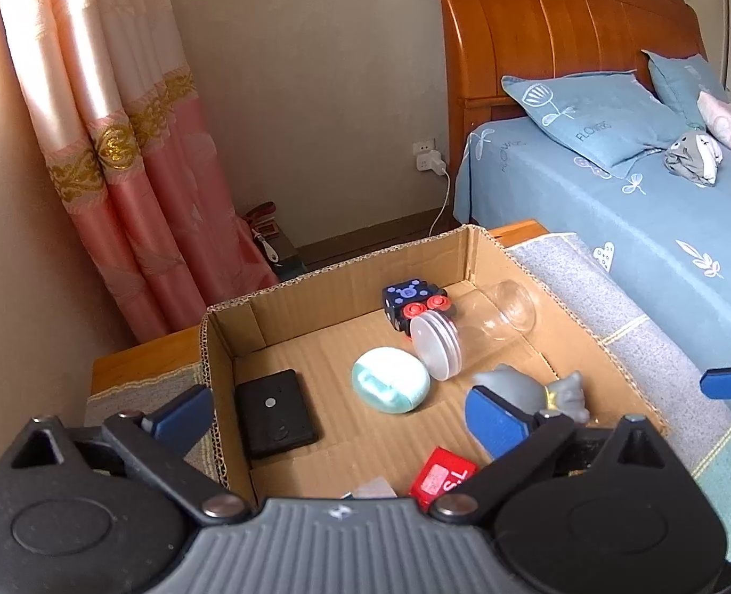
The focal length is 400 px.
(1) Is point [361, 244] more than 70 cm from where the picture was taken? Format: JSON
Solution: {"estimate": true}
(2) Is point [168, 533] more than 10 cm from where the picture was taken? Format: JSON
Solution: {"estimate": false}
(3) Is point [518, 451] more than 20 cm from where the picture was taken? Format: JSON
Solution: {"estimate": false}
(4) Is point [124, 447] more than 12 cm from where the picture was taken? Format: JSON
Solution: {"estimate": false}
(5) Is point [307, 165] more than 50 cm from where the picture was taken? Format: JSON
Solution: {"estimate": true}
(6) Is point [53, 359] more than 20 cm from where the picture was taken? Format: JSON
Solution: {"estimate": true}
